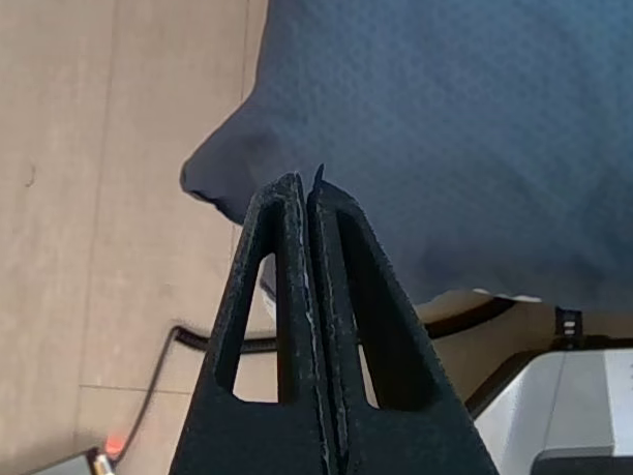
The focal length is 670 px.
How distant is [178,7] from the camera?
1.10 meters

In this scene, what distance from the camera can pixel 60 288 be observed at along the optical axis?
1.04 metres

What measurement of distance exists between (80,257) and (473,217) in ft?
2.49

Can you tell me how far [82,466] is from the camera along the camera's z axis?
0.97m

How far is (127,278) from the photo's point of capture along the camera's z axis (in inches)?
40.91

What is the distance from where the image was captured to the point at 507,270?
21.01 inches

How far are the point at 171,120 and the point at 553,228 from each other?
748 mm

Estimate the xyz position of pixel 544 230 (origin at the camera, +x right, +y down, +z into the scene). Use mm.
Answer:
(152, -5, 471)

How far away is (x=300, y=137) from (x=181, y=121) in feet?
2.19

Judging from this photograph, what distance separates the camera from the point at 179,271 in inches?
40.86

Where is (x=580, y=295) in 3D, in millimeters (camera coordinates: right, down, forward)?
(215, 47, 578)

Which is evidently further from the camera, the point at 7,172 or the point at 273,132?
the point at 7,172

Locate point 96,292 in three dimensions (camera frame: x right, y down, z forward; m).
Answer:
(-0.349, 0.087, 1.038)

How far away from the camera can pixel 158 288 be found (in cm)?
103.5

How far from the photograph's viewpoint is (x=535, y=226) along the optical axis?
46.7cm

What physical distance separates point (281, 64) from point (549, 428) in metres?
0.44

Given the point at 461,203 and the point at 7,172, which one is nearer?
the point at 461,203

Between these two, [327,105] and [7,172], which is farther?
[7,172]

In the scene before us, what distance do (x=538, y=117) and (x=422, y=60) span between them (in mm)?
79

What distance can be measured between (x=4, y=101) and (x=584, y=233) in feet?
3.18

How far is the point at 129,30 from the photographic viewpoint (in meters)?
1.10
